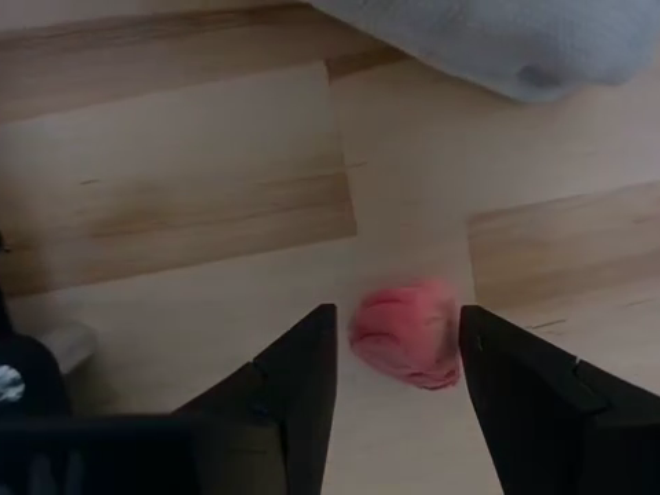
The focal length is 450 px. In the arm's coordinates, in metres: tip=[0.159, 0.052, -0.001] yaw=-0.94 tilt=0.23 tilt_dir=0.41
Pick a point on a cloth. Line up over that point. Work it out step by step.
Cloth: pixel (403, 329)
Going straight down, the gripper lands at: (400, 329)
Offset right in the picture ~ 0.000 m
Offset up in the picture ~ 0.000 m
Picture right, in the arm's axes = (cos(yaw), sin(yaw)) = (cos(-0.94), sin(-0.94)) = (0.590, -0.808)
Picture up, in the arm's axes = (-sin(yaw), cos(yaw)) = (0.808, 0.590)
Move = offset right * picture right + offset up * picture up = 0.000 * (0.590, -0.808) + 0.000 * (0.808, 0.590) = (0.000, 0.000) m
Target = tip + move = (0.159, 0.052) + (0.000, 0.000) = (0.159, 0.052) m
Length of the move = sqrt(0.000**2 + 0.000**2) = 0.000 m
Lined up before moving (within 0.02 m)? 0.000 < 0.02, so yes
